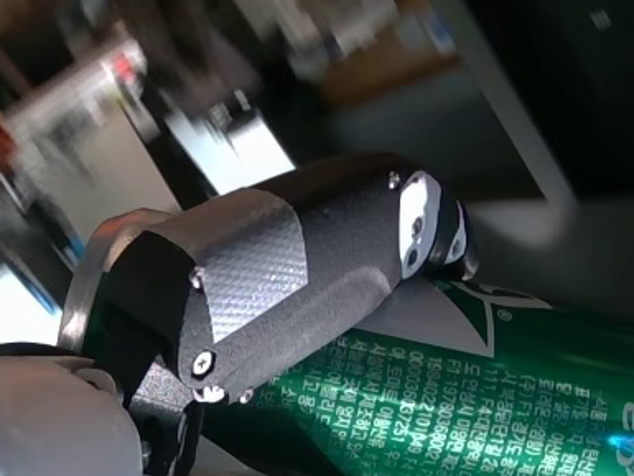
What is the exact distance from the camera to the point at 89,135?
2.036 m

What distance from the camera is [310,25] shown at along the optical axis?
4436mm

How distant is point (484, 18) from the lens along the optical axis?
311.9 cm

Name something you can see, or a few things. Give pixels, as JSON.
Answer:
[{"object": "green can", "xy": [509, 420]}]

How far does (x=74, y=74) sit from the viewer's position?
192.0cm

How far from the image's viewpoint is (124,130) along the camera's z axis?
198.4 cm
